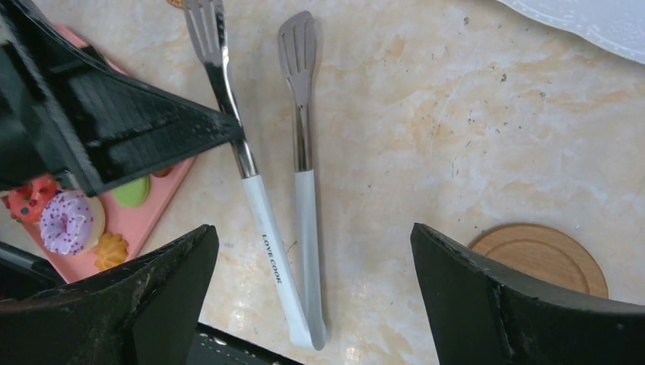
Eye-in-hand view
> If this photo were printed and then turned round through a full circle, which side would the purple-iced donut be on, left or right?
Left
> Taking x to grow rightward, would the offset dx = x_centre - x_object for the purple-iced donut be negative or positive?
Positive
